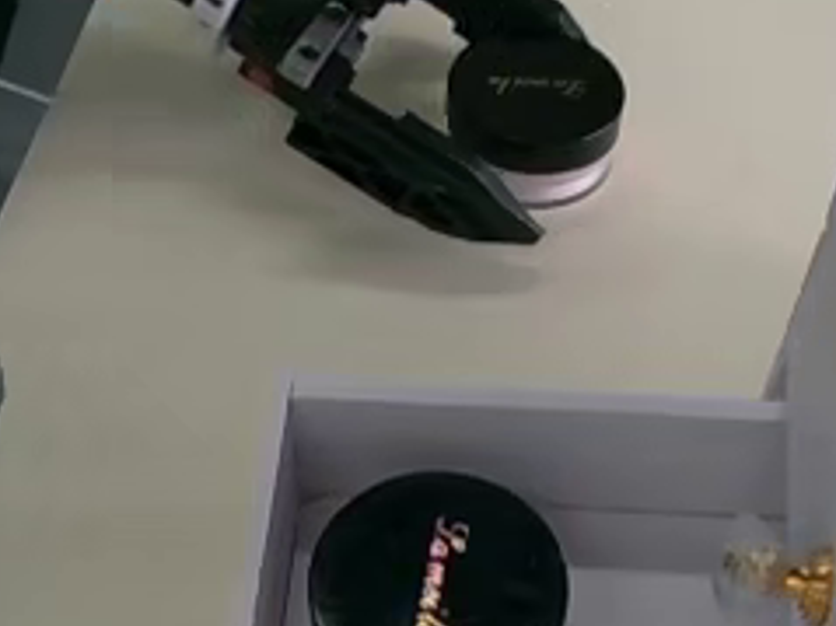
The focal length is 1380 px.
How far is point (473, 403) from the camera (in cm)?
29.8
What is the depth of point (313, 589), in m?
0.281
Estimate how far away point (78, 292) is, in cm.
38.7
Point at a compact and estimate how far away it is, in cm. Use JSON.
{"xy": [442, 578], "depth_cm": 28.1}
